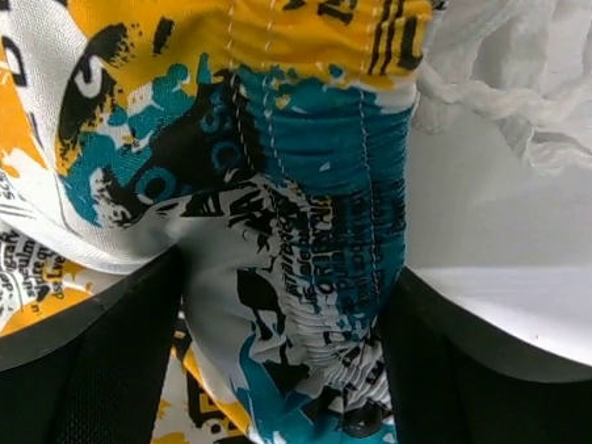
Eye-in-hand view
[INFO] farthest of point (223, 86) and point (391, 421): Point (391, 421).
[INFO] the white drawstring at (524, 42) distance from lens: 0.096 m.
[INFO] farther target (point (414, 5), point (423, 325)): Point (423, 325).
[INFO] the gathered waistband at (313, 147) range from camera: 0.088 m.
